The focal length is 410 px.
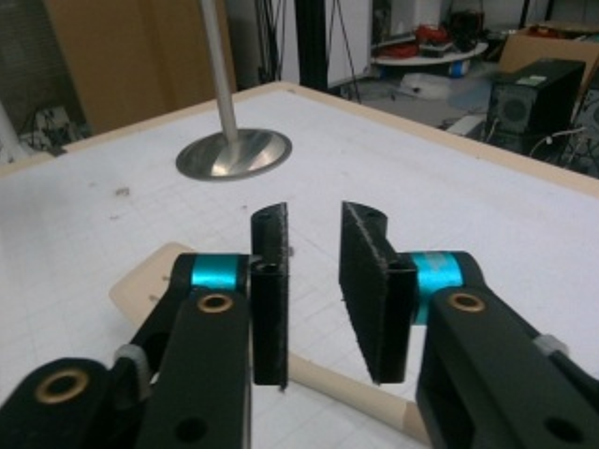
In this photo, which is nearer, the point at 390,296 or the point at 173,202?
the point at 390,296

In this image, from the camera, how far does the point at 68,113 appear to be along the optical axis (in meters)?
2.287

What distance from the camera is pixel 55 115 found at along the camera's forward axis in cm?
216.4

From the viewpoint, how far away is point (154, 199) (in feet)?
1.431

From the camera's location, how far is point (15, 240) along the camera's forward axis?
390mm

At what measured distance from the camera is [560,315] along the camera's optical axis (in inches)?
10.72

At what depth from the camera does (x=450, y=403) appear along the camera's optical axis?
67 mm

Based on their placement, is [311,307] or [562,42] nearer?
[311,307]

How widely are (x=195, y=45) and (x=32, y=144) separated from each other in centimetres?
102.6

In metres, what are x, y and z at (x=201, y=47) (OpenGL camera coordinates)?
(-0.461, 0.828, -1.869)

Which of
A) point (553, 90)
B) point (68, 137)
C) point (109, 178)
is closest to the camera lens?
point (109, 178)

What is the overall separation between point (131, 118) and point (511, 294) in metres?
1.904

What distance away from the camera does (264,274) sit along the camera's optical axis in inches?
3.01

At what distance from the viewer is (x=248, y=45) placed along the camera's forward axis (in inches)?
88.53

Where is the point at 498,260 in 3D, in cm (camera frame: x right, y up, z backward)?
(15.0, -2.8, -31.7)

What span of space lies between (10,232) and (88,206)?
0.080 metres

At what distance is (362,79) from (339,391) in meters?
2.992

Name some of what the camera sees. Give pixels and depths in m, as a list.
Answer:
- handle (345, 391): 0.236 m
